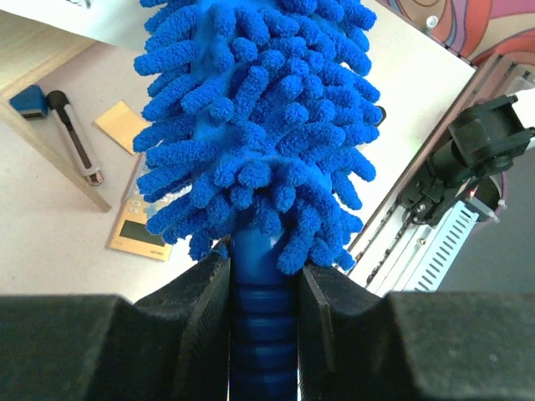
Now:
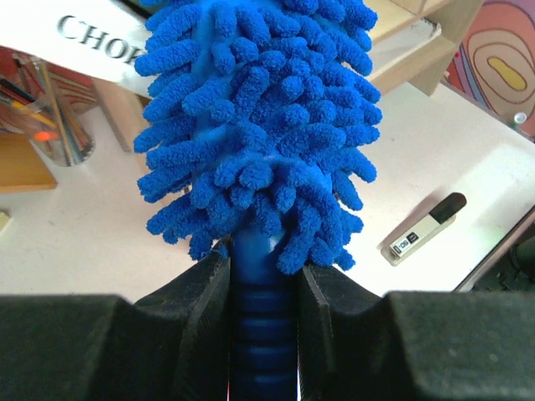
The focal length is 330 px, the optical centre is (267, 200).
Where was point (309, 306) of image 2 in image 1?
on the gripper
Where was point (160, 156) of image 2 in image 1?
moved
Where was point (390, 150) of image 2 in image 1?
hidden
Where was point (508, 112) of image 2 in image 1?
[420, 17]
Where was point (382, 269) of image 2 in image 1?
hidden
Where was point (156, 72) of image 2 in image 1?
moved
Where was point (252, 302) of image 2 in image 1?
moved
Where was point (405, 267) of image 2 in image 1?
hidden
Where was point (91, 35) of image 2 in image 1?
out of view
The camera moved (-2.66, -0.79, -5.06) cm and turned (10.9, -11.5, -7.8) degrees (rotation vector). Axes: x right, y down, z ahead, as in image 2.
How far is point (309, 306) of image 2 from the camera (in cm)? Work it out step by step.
Match in image 1: it moves with the camera, so can't triangulate
Depth by eye ≈ 8.5 cm
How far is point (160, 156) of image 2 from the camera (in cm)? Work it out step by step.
Match in image 1: it moved, so can't triangulate
Depth by eye ≈ 11.0 cm
